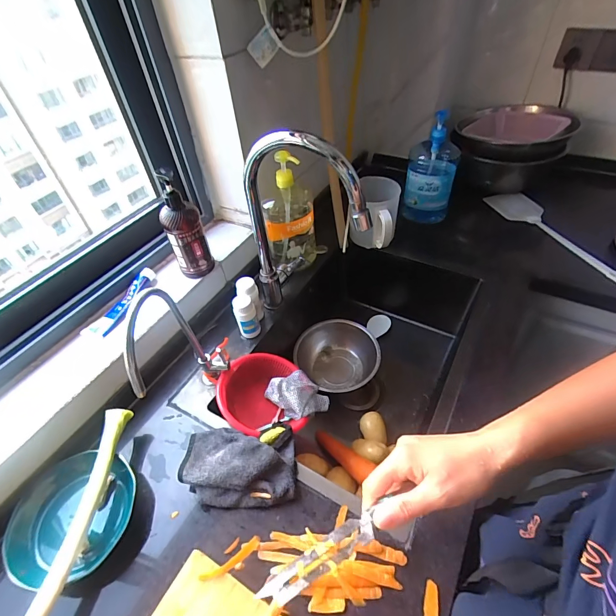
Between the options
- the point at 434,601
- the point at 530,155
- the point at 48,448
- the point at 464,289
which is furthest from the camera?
the point at 530,155

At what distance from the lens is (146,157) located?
731mm

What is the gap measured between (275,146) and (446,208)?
0.553m

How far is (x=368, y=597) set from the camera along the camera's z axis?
440 millimetres

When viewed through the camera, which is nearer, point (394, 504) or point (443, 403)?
point (394, 504)

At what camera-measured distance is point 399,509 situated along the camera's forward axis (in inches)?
11.86

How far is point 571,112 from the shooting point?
1003 millimetres

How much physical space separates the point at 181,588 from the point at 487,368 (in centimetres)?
57.7

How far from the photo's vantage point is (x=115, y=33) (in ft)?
1.927

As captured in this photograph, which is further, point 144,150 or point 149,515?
point 144,150

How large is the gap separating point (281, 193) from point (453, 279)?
17.66 inches

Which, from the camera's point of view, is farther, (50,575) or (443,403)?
(443,403)

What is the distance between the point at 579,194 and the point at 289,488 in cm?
109.5

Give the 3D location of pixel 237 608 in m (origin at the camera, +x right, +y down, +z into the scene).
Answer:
(-0.084, 0.360, 0.430)

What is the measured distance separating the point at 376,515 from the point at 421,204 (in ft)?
2.664

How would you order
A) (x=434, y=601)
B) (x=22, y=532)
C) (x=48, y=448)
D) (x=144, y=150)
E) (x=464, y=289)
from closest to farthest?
1. (x=434, y=601)
2. (x=22, y=532)
3. (x=48, y=448)
4. (x=144, y=150)
5. (x=464, y=289)

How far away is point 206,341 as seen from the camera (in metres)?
0.762

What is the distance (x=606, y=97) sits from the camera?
0.978 m

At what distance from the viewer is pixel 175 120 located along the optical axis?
69.3 centimetres

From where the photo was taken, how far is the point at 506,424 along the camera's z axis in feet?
1.083

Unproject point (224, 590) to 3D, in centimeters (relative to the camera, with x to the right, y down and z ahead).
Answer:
(-10.4, 34.9, 44.3)

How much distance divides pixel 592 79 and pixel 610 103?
0.095 meters

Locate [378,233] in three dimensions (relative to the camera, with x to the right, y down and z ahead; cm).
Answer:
(17.1, -18.0, 86.5)
